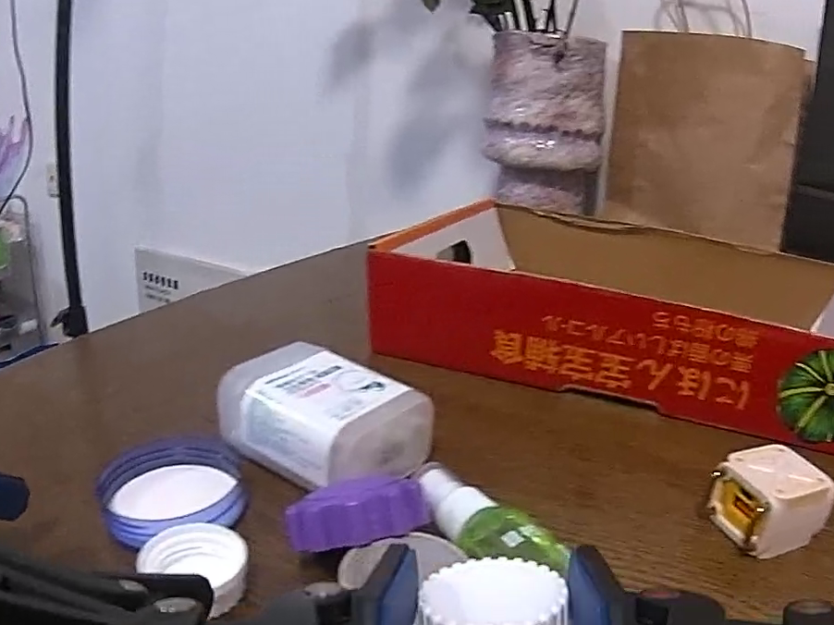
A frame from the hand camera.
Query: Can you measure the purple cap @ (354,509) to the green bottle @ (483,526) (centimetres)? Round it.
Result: 5
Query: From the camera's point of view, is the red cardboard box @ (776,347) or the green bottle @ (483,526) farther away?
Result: red cardboard box
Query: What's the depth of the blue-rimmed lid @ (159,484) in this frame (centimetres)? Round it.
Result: 29
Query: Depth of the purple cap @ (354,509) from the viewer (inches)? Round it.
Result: 9
